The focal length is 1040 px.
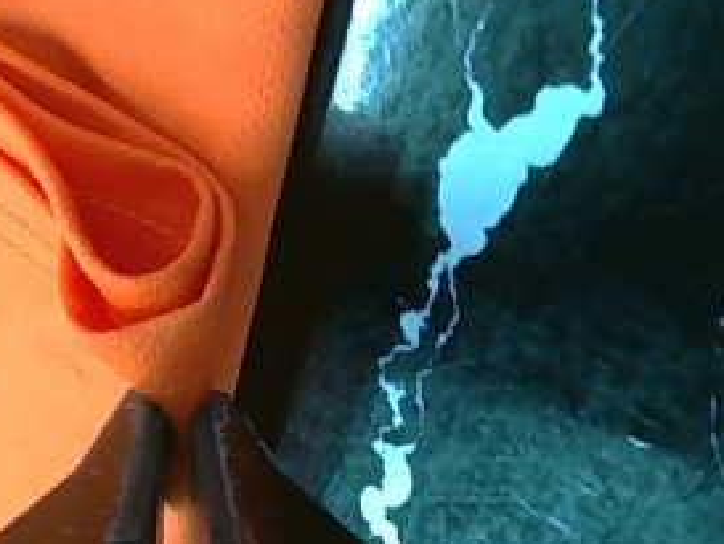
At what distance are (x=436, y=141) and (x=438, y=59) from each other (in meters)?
0.01

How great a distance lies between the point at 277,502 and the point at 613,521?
0.214ft

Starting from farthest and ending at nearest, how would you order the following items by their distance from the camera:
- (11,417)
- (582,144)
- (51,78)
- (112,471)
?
(11,417), (51,78), (582,144), (112,471)

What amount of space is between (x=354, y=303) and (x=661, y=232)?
0.146 feet

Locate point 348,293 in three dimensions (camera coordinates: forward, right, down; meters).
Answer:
(0.153, -0.002, 0.003)

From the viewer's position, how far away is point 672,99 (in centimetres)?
12.3

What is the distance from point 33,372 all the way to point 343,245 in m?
0.07

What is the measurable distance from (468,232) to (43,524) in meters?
0.07

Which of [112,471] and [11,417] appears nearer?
[112,471]

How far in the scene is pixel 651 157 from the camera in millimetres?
126

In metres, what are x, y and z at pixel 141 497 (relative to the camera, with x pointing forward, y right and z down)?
(0.106, -0.023, 0.023)

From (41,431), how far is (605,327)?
10.1 centimetres

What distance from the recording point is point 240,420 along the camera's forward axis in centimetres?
12.7

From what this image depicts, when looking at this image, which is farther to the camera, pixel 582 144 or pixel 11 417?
pixel 11 417

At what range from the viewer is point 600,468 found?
0.14 metres

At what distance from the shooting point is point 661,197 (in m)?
0.13

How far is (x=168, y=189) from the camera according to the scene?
0.483 feet

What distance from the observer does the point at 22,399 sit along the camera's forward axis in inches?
7.12

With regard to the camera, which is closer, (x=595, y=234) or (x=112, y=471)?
(x=112, y=471)

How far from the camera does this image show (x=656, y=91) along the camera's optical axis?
12.3 cm

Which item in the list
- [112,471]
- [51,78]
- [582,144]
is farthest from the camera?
[51,78]

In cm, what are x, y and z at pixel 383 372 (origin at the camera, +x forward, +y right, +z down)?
(15.6, 0.3, 1.5)

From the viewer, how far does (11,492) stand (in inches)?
7.52
